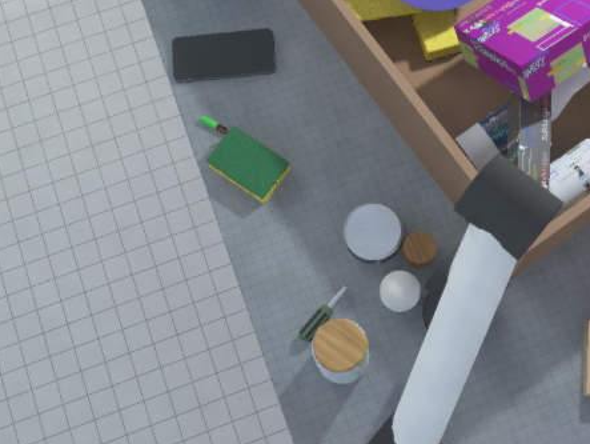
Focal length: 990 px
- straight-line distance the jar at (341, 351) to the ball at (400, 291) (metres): 0.13
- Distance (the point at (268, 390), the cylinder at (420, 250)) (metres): 0.85
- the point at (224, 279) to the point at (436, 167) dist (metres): 0.92
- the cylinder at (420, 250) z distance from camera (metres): 1.38
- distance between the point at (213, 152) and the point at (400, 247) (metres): 0.30
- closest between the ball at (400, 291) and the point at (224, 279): ball at (400, 291)
